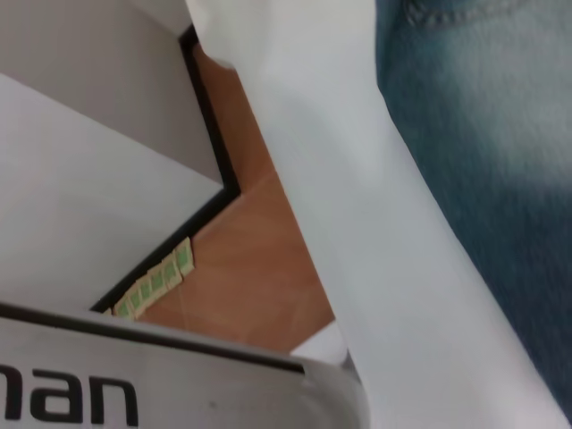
Input: How far does pixel (239,328) lie from the point of view of this shot? Reply in plain English.
Output: Pixel (239,328) lies at roughly 1.41 m from the camera.
Input: What's the depth of pixel (36,38) in this frame? Reply in plain English.
Output: The z-distance from the camera to pixel (36,38) is 1.32 m.
Input: Does pixel (520,198) fall at a range of less than 0.5 m from the camera? Reply YES or NO.
Output: YES
Input: Under 4 m from the camera, pixel (165,298)? Reply YES or NO.
Output: YES
Input: Tell me how far it is between pixel (239,328) and pixel (36,38). Reply in plain English.
Output: Pixel (239,328) and pixel (36,38) are 0.87 m apart.
Input: How far away from the viewer does pixel (228,350) sit? Reply in plain English.
Output: Looking through the camera, pixel (228,350) is about 0.62 m away.
